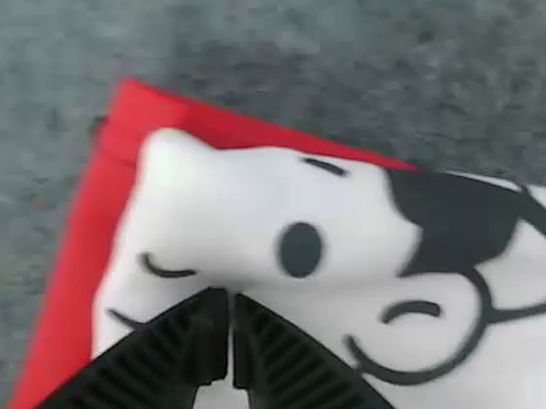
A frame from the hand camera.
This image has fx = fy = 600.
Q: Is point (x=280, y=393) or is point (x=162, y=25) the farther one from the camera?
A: point (x=162, y=25)
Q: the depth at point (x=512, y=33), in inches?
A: 6.7 inches
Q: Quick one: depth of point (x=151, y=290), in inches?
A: 5.3 inches
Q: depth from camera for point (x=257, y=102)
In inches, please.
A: 6.3 inches
